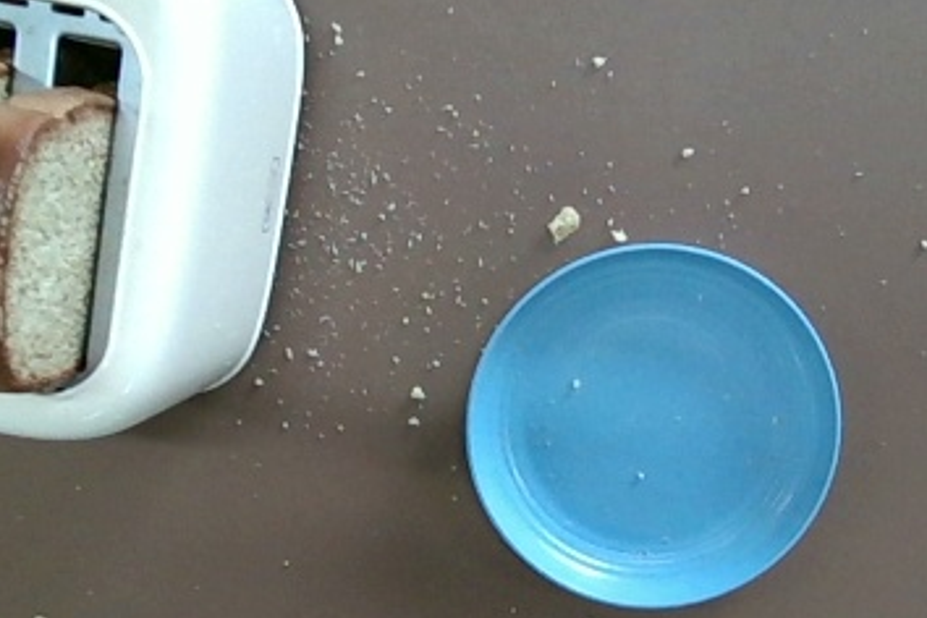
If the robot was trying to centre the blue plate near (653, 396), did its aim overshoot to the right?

No

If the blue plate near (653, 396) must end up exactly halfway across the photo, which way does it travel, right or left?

Left

